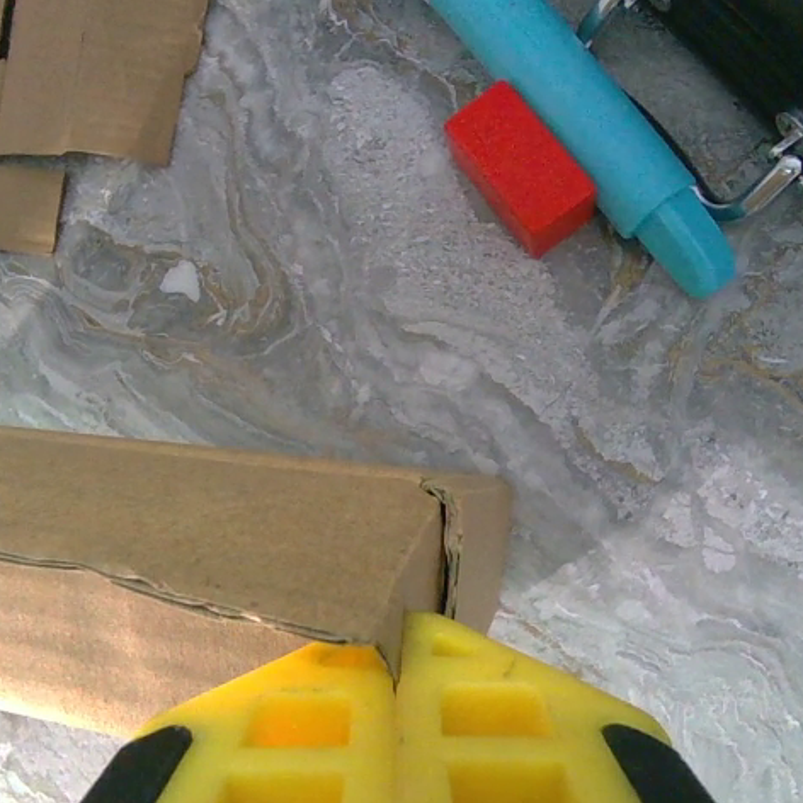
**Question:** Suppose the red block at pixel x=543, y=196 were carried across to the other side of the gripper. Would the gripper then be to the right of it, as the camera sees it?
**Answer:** yes

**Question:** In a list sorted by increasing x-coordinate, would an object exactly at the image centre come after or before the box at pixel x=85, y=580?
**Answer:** after

